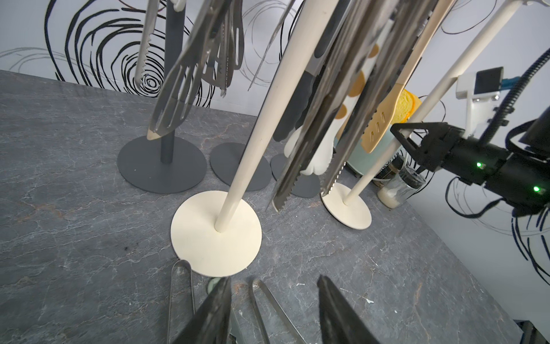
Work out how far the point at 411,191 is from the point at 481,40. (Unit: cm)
34.8
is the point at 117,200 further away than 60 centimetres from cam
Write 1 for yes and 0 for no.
0
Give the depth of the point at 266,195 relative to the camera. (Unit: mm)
399
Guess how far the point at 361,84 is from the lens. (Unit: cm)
13.8
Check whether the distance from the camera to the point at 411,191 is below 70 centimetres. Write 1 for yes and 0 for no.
1
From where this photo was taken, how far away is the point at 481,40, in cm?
27.1
